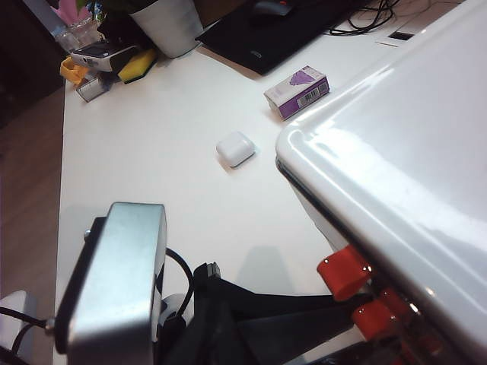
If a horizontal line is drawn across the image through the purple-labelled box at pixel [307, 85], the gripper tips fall below it.
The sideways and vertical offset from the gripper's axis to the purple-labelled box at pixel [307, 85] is 0.08 meters to the right and 0.05 meters down.
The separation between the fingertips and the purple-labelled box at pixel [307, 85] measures 0.39 meters.
